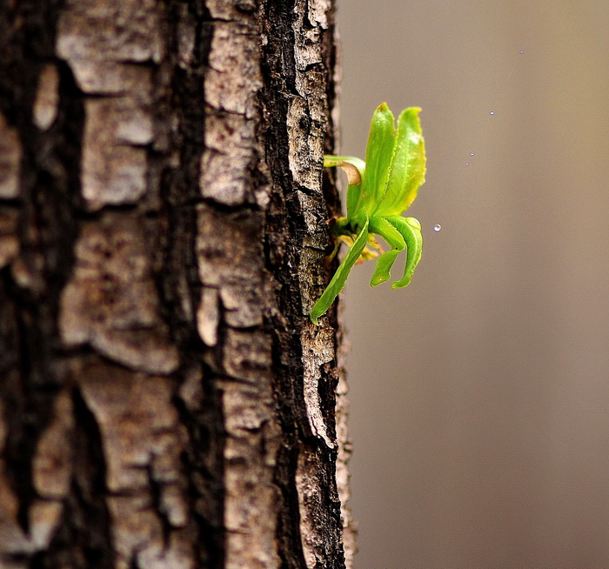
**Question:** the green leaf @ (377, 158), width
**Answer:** 6 millimetres.

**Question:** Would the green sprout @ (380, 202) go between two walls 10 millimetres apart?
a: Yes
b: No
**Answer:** b

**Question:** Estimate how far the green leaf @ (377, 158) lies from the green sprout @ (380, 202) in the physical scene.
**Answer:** 10 millimetres.

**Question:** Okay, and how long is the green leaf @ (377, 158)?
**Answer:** 25 millimetres.

